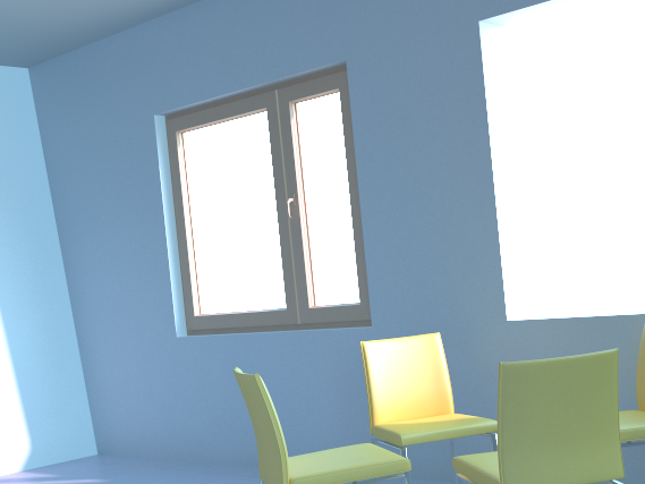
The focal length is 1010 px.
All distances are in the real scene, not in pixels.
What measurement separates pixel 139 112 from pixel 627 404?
3.32 m

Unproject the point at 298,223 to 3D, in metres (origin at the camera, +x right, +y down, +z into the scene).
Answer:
(-0.12, -0.09, 5.11)

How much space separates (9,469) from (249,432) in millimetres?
1599

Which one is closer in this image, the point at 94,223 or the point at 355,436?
the point at 355,436

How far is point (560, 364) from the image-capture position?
264 centimetres

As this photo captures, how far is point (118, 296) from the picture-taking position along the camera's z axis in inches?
240

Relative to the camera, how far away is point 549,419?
2.67m

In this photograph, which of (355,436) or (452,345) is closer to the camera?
(452,345)

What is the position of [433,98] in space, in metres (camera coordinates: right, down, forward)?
(0.49, -0.63, 4.42)

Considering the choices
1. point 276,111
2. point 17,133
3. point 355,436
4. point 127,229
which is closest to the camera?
point 355,436

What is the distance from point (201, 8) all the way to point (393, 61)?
4.54 ft

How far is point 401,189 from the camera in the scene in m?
4.57

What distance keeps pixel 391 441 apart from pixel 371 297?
1.15 metres

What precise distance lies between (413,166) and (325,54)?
2.47 feet

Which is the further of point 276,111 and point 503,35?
point 276,111

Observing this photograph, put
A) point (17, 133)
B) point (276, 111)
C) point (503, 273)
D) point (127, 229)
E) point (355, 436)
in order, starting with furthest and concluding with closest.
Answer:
1. point (17, 133)
2. point (127, 229)
3. point (276, 111)
4. point (355, 436)
5. point (503, 273)

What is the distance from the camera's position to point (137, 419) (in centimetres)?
603

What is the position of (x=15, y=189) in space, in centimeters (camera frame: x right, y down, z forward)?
(-191, -32, 639)

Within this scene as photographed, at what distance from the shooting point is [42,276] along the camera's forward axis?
6374 millimetres

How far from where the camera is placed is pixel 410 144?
14.8ft

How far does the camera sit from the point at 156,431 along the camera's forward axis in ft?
19.4

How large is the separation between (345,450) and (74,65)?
379 centimetres

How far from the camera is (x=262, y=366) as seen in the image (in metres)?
5.26
